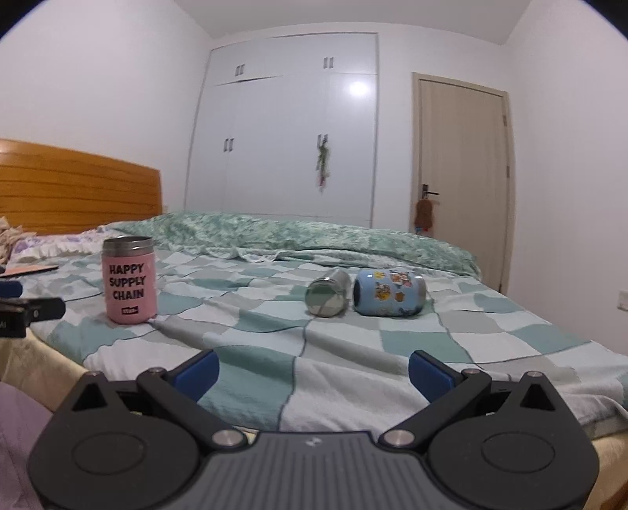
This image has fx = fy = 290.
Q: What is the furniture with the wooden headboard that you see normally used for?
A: It is a bed, normally used for sleeping or resting.
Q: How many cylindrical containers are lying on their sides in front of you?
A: Two
Q: Of the steel cup at (327, 292) and the bed at (353, 353), which has the smaller depth?
A: The bed.
Q: Does the surface at (167, 292) or the surface at (385, 98) sit farther from the camera?
A: The surface at (385, 98).
Q: Find the distance between the blue cup at (388, 292) and the camera.
A: 0.47 metres.
Q: Measure how far the blue cup at (388, 292) and the steel cup at (327, 292) are from each other.
A: 0.10 metres.
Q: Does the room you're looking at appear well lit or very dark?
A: Well lit
